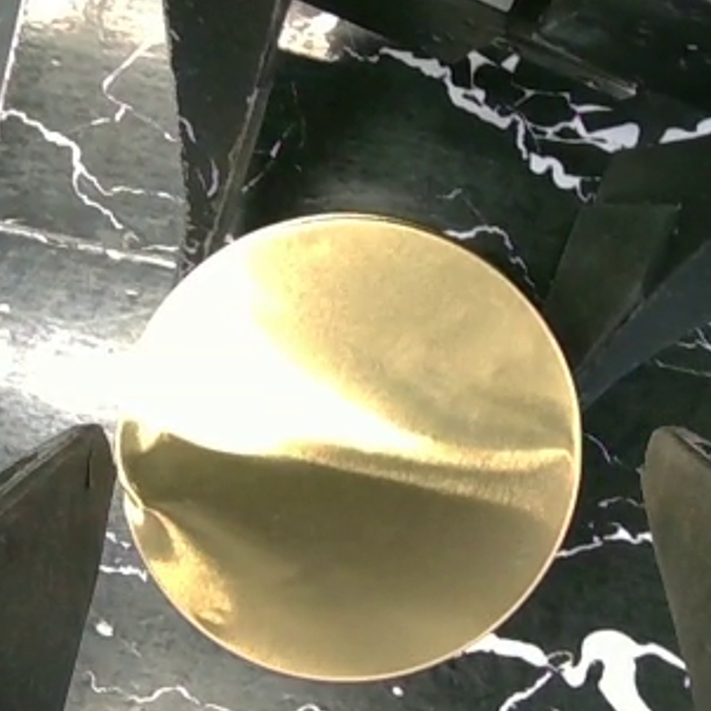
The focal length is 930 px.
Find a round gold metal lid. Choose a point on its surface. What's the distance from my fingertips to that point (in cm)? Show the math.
Where the fingertips would meet: pixel (375, 450), depth ~ 14.9 cm
Round gold metal lid: pixel (347, 448), depth ~ 15.9 cm
Forward = object depth - fingertip depth = 15.9 - 14.9 = 1.0 cm
Right of the fingertips ~ -0.5 cm
Down from the fingertips ~ 0.1 cm
Total distance = sqrt(forward**2 + right**2 + down**2) = sqrt(1.0**2 + (-0.5)**2 + 0.1**2) = 1.1 cm
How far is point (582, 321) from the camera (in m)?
0.20
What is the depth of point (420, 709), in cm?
22.8
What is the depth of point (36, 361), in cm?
23.1
